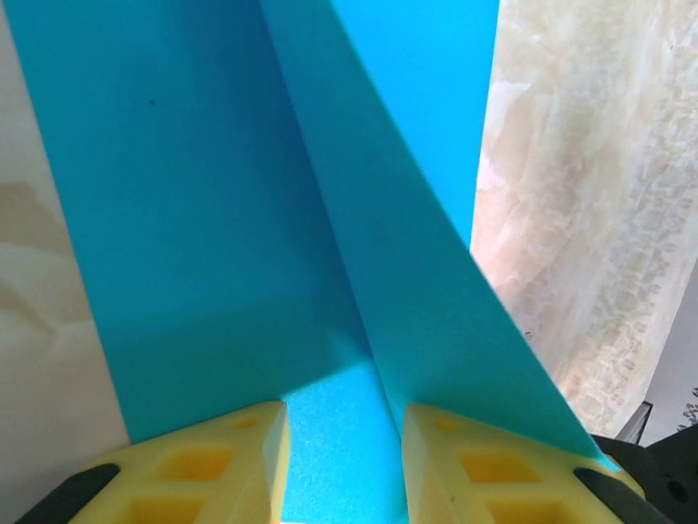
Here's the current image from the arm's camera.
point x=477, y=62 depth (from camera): 10.1 cm
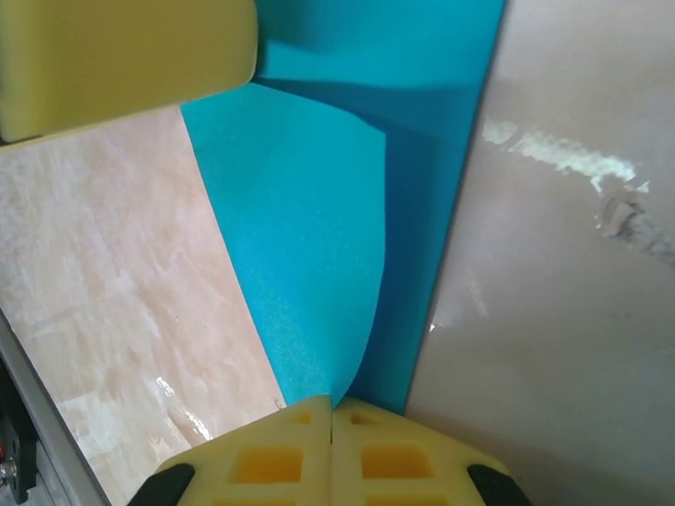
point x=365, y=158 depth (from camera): 8.0 cm
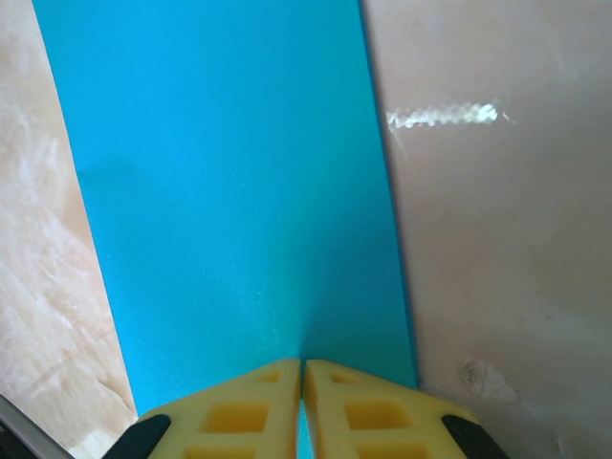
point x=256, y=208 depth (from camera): 8.3 cm
